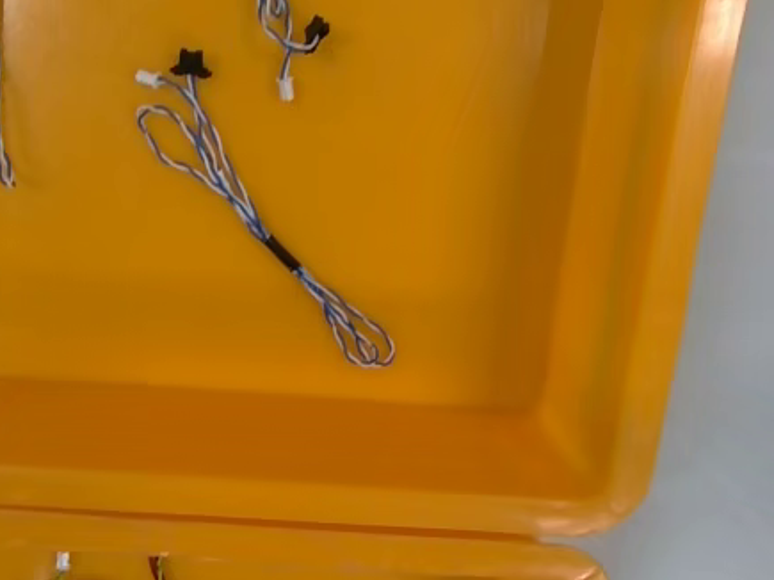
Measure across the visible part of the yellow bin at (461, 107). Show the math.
Real size ~ 25.8 cm
Edge pixels: (3, 85), (720, 120)
Size in the image = sqrt((720 - 3)**2 + (120 - 85)**2) = 718 px
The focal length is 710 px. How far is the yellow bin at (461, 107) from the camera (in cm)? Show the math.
Distance from the camera = focal length * real size / size in the image = 710 * 25.8 / 718 = 25.5 cm
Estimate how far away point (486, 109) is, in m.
0.283
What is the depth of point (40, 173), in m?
0.281
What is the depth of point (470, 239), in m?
0.295
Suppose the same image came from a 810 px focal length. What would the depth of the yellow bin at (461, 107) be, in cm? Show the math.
Distance from the camera = focal length * real size / size in the image = 810 * 25.8 / 718 = 29.1 cm
